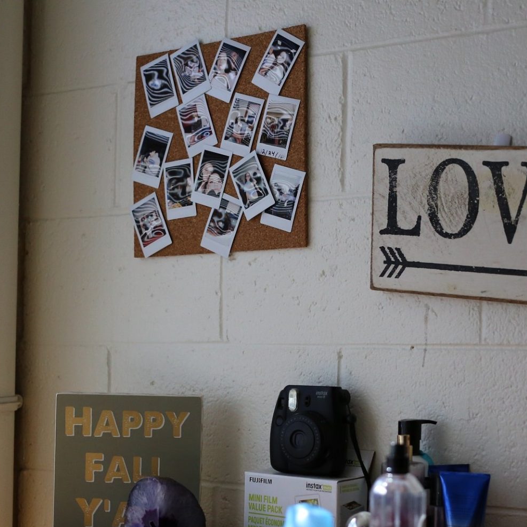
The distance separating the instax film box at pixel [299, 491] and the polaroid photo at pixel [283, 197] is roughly 40 cm.
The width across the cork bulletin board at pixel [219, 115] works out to 31 cm.
